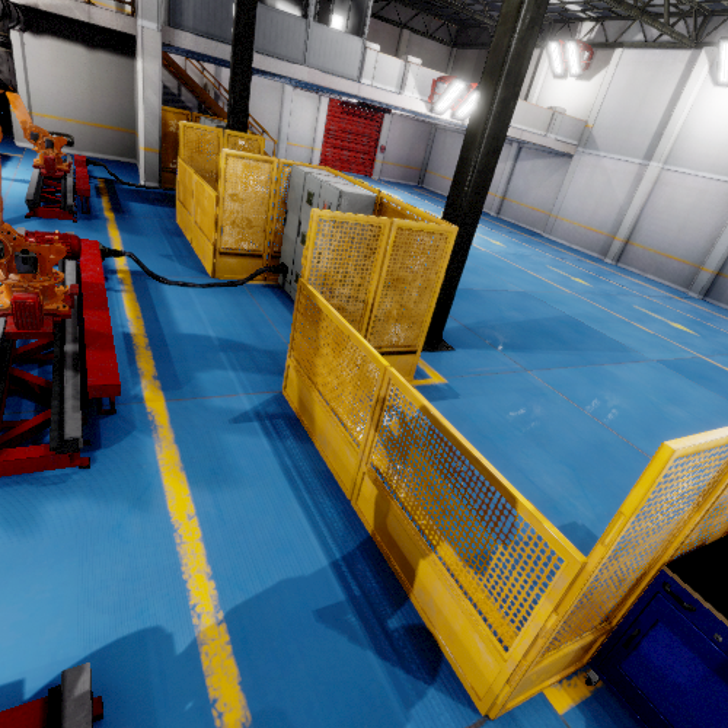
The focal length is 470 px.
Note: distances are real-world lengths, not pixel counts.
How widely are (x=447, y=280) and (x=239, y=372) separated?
3661mm

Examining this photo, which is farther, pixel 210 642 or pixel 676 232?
pixel 676 232

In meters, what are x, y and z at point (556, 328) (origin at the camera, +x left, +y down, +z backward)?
(-4.44, -0.79, -10.72)

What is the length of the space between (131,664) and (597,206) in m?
24.0

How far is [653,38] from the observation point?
63.3ft

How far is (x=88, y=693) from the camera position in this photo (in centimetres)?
230

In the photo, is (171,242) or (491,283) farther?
(491,283)

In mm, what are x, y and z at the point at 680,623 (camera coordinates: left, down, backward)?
(-1896, 1559, -2716)

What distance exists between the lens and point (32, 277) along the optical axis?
5.38 metres

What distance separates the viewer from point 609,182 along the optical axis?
2096 centimetres

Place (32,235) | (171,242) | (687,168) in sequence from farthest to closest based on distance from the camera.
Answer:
(687,168) → (171,242) → (32,235)

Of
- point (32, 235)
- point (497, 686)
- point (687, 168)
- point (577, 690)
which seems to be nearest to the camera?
point (497, 686)

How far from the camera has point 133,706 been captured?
261cm

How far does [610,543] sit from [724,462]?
96 centimetres

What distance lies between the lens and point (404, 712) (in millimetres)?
2869

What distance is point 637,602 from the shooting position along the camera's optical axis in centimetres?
294

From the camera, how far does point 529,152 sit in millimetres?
24885

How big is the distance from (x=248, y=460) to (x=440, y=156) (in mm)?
30695

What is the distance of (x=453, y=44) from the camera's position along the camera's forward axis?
2920 centimetres

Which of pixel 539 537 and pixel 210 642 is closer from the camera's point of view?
pixel 210 642

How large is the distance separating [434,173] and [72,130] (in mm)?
21713

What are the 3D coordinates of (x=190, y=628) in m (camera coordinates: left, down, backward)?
(1.17, 1.78, -3.07)

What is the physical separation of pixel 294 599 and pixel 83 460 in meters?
2.27
